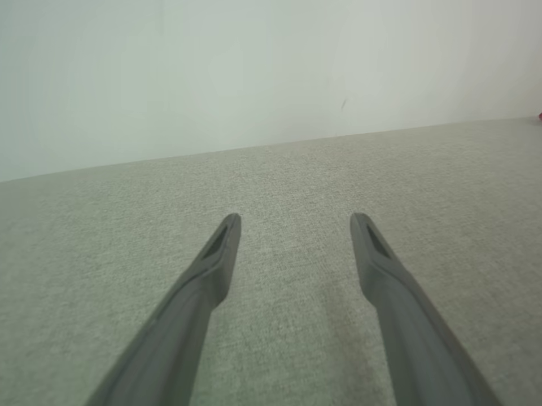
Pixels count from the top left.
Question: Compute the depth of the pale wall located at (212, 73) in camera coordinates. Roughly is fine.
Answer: 17 in.

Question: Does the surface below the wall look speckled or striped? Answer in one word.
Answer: Speckled

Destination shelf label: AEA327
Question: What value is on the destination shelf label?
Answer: AEA327

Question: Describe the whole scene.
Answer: Two grey gripper fingers reach in from the bottom of the photo over a mostly empty, greyish-green surface. A plain pale wall rises behind it, with a small mark low down on it. A small bit of something reddish is just visible at the right edge.

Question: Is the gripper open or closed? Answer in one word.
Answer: Open

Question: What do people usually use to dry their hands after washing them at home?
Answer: A hand towel

